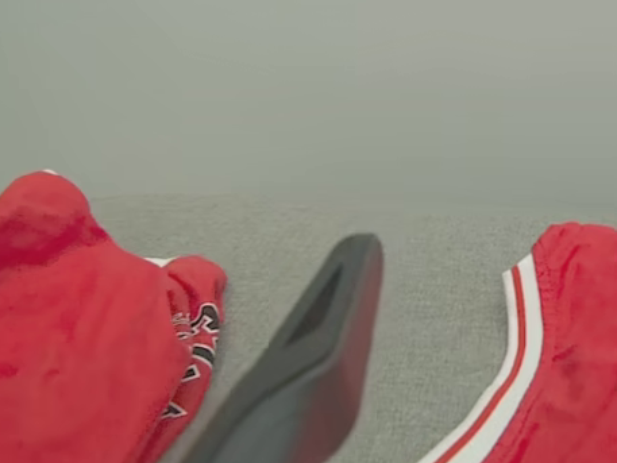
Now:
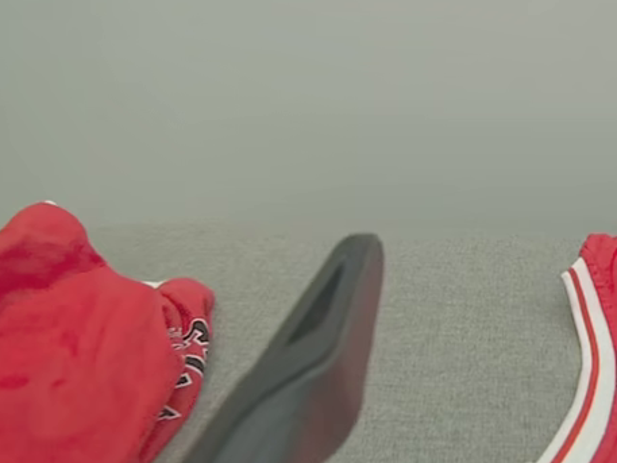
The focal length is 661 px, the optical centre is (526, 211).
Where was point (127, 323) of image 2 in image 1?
[130, 306]
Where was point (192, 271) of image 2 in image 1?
[203, 248]
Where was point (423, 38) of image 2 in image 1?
[450, 2]
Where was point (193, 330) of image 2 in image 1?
[202, 315]
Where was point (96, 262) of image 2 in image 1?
[99, 236]
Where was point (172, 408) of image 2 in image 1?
[177, 404]
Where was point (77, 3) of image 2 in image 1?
out of view
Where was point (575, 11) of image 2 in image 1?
out of view
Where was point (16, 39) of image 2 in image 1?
out of view
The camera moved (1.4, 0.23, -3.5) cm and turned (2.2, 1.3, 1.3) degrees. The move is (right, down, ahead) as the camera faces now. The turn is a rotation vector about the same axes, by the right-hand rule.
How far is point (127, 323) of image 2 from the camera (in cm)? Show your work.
Same point in image 1: (130, 306)
Lens distortion: small
With the camera's turn undone = (130, 306) rotated by (-2.2, -1.3, -1.3) degrees = (109, 343)
Parallax in y = 343 - 323 = 20 px
Pixels from centre = 343 - 211 = 132 px
Depth = (focal length × move down - pixels from centre × move ahead) / parallax = (661 × 0.23 - 132 × (-3.5)) / 20 = (152.03 - (-462)) / 20 = 614.03 / 20 = 30.7 cm
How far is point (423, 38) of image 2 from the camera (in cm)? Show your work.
Same point in image 1: (450, 2)
Lens distortion: small
With the camera's turn undone = (450, 2) rotated by (-2.2, -1.3, -1.3) degrees = (431, 31)
Parallax in x = 431 - 423 = 8 px, too small to triangulate
Estimated depth ≈ 68.8 cm
